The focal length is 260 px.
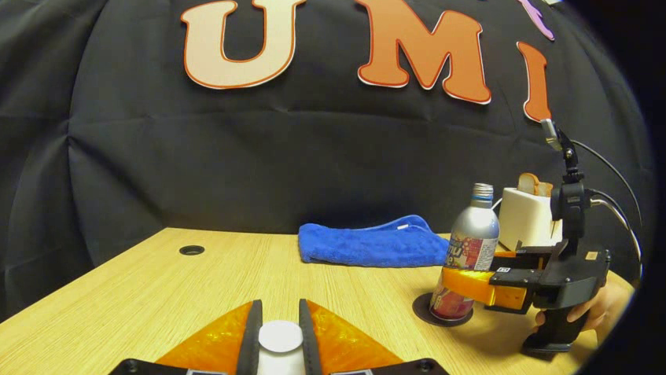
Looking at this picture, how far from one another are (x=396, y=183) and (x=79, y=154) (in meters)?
0.812

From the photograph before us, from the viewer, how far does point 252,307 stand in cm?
12.2

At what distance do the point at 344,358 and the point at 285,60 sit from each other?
1.928 feet

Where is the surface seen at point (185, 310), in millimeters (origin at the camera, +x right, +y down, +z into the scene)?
(-187, 188, 255)

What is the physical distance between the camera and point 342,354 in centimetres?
8.5

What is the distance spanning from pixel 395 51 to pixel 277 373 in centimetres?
63.0

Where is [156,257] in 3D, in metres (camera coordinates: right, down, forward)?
(-0.346, 0.161, 0.395)

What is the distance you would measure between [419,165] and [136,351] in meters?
0.647

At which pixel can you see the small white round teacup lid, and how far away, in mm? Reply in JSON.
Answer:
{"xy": [281, 336], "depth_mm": 100}

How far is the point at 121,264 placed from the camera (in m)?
0.326

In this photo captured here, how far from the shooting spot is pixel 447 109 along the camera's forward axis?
1.778 ft

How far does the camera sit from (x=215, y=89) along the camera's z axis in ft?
1.622

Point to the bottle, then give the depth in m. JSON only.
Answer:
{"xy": [469, 249], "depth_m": 0.252}

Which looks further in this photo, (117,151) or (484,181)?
(484,181)

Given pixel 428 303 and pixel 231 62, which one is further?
pixel 231 62

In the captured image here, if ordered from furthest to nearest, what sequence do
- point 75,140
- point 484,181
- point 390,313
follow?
point 484,181 → point 75,140 → point 390,313

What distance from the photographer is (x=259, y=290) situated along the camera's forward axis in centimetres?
34.6

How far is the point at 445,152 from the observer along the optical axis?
578 mm

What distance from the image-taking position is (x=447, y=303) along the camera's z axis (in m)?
0.273
